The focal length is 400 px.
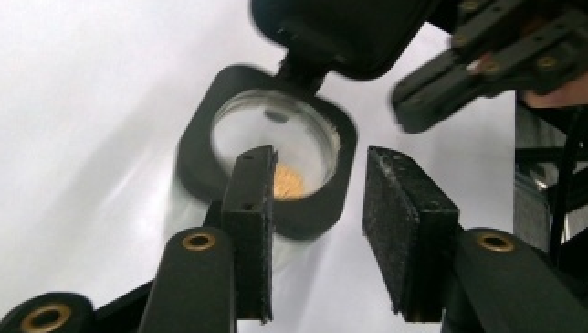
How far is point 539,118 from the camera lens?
4.754 ft

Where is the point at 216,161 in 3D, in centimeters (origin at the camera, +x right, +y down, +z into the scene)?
(-3.1, -0.2, 15.9)

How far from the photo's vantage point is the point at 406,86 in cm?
21.1

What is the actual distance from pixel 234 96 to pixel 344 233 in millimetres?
126

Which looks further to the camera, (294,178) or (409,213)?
(294,178)

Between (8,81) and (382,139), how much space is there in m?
0.257

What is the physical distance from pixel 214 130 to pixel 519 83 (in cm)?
14.8

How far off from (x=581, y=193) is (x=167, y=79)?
1.513 m

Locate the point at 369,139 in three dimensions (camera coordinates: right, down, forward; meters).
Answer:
(0.059, -0.021, 0.311)

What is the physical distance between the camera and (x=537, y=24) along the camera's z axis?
204 mm

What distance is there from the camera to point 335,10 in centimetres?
17.7

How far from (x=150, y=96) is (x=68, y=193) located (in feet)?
0.275

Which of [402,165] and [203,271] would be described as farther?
[402,165]

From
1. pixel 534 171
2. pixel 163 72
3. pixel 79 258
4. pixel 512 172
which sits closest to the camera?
pixel 79 258

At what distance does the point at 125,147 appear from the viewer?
23.7 centimetres

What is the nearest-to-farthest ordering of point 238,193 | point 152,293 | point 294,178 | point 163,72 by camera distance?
1. point 152,293
2. point 238,193
3. point 294,178
4. point 163,72

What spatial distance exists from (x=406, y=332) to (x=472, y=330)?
18.9cm

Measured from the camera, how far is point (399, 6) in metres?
0.168

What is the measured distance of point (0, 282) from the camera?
18.0 cm

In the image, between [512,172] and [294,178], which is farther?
[512,172]

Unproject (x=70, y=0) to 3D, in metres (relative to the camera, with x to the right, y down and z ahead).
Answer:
(-0.160, -0.118, 0.278)

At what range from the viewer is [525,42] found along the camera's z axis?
7.58 inches

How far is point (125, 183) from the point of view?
22.5cm
